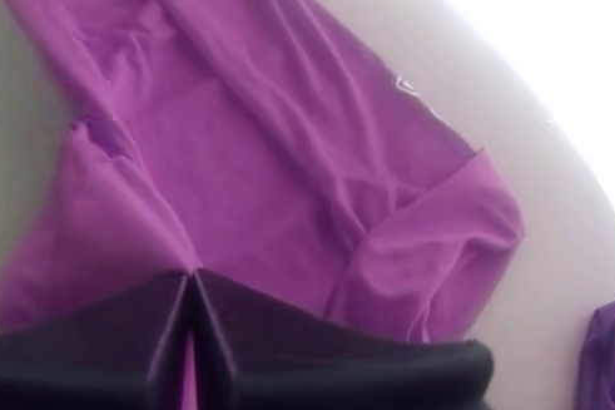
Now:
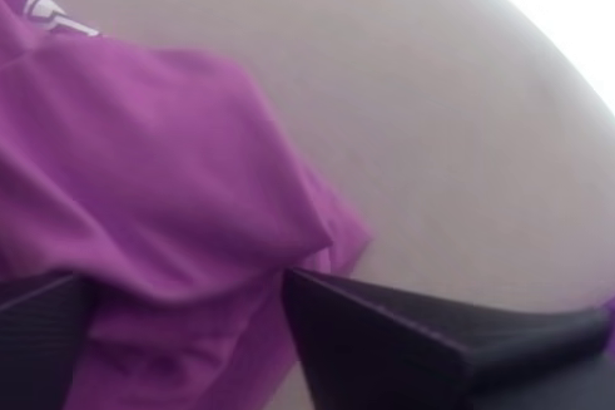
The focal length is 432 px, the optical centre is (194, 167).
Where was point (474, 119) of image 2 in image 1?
[560, 201]
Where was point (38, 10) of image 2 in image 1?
[408, 88]
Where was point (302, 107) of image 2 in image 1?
[501, 174]
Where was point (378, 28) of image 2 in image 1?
[528, 150]
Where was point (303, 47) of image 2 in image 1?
[502, 149]
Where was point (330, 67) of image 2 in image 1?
[510, 161]
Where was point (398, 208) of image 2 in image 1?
[532, 228]
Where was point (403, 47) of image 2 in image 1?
[536, 161]
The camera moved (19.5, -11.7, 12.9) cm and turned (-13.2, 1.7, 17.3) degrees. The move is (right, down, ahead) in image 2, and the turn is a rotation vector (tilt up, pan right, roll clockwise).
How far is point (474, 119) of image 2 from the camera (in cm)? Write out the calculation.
Same point in image 1: (560, 201)
Lens distortion: too large to triangulate
Estimated depth: about 16.6 cm
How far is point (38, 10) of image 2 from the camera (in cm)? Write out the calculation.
Same point in image 1: (408, 88)
Lens distortion: too large to triangulate
Estimated depth: about 16.6 cm
